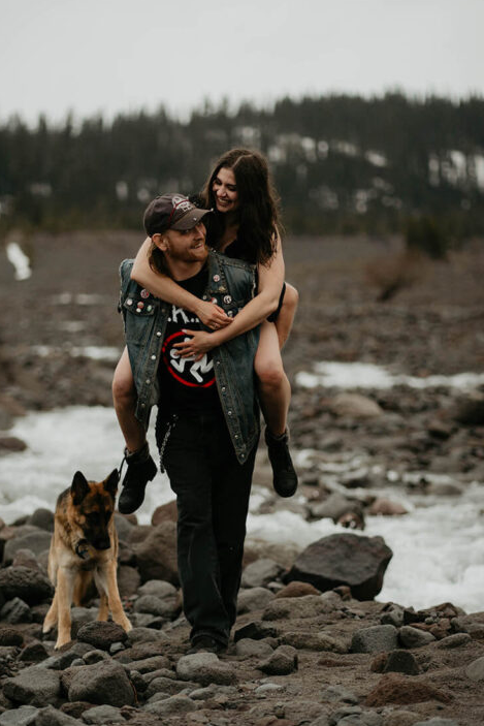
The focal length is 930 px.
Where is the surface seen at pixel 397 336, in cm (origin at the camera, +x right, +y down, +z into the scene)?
(455, -78, 2753)

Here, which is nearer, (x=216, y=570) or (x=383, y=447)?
(x=216, y=570)

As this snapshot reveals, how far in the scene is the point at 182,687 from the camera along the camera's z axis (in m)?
4.61

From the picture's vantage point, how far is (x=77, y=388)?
62.7 feet

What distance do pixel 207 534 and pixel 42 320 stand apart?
30266 mm

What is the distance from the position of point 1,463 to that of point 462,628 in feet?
27.3

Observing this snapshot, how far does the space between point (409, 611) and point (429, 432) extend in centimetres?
796

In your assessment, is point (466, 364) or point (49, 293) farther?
point (49, 293)

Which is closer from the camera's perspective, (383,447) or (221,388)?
(221,388)

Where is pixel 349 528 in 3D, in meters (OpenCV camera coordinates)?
(1.08, 1.67, 9.46)

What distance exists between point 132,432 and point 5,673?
4.85 ft

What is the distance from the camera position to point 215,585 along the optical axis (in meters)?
5.08

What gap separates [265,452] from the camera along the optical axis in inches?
514

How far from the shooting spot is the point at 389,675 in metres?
4.37

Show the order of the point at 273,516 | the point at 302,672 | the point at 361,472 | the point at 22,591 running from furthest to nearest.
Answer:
the point at 361,472, the point at 273,516, the point at 22,591, the point at 302,672

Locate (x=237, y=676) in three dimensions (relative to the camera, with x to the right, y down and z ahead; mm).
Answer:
(-21, 1614, 4766)

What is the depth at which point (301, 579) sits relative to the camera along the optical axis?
681cm

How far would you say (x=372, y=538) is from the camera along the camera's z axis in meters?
7.05

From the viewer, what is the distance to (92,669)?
4.57 metres

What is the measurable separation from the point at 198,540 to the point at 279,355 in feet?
3.61

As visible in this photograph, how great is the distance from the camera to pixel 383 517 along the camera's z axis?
9819 millimetres

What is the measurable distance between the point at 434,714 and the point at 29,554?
13.7ft

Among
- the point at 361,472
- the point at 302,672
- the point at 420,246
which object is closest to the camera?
the point at 302,672
